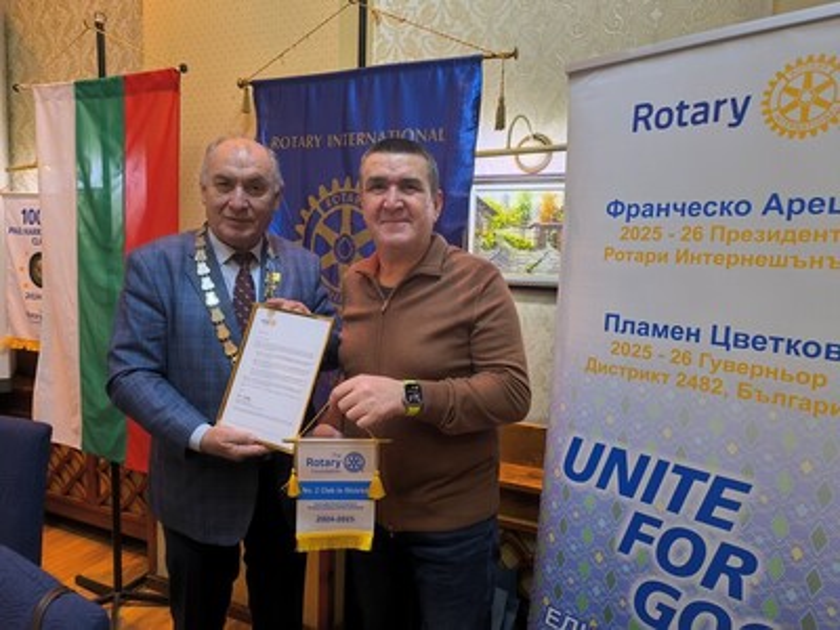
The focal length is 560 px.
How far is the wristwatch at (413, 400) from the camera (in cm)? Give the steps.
Endpoints: (412, 380), (412, 416)
Physical size ≈ 7.2 cm
Size in pixels = 416 − 380 = 36 px
Depth = focal length × physical size ÷ size in pixels = 560 × 7.2 ÷ 36 = 112.0 cm
